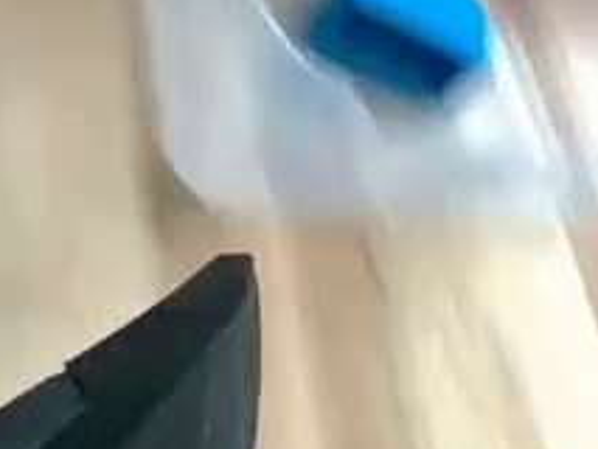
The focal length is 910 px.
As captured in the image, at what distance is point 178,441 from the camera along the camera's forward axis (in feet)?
0.262

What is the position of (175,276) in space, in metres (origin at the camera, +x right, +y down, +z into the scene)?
(-0.034, 0.014, 0.265)

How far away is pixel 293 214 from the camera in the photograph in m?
0.295

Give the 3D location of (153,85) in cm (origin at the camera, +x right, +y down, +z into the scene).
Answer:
(-4.6, -4.4, 29.1)

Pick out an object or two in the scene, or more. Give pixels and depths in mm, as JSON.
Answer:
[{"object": "blue block", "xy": [397, 12], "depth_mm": 309}]

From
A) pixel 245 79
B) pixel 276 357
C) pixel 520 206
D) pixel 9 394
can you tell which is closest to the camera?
pixel 9 394

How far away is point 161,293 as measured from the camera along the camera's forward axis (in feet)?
0.852

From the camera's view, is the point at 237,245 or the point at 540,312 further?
the point at 540,312

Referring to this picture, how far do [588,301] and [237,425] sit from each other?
0.270 metres

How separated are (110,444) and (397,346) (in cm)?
22.9

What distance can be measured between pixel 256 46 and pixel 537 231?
128 millimetres

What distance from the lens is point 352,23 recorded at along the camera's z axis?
0.317m

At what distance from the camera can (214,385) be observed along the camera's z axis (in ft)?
0.294

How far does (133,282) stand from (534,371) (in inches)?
5.60

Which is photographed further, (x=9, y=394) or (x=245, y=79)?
(x=245, y=79)

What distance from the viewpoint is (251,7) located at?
32.7 cm

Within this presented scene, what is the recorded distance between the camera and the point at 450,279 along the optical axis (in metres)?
0.314

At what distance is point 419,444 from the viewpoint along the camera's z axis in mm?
279
